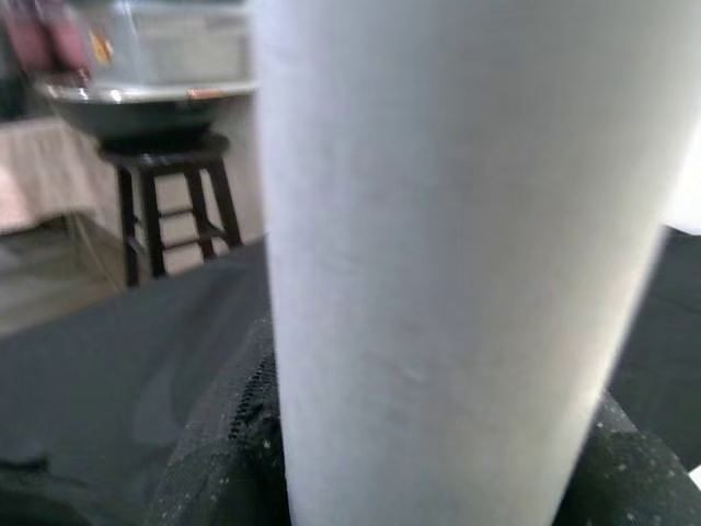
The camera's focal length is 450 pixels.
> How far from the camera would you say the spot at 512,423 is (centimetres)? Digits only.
6.1
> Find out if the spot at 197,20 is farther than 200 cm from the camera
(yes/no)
no
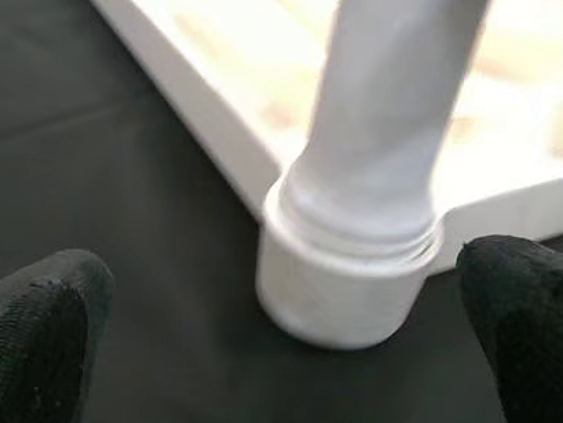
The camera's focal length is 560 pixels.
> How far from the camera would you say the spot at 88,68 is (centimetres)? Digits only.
33.5
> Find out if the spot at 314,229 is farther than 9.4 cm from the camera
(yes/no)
yes
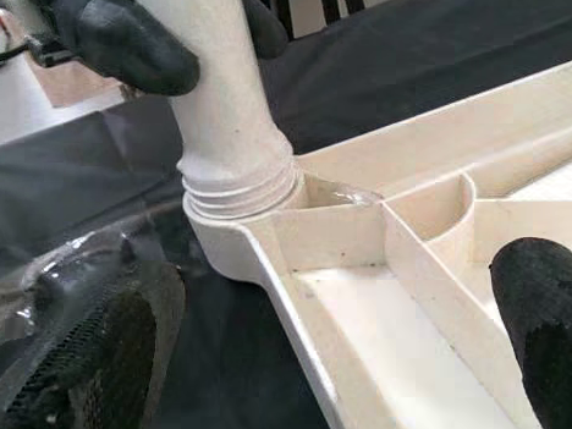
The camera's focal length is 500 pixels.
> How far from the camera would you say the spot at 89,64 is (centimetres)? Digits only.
19.6
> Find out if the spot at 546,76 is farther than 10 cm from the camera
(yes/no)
yes
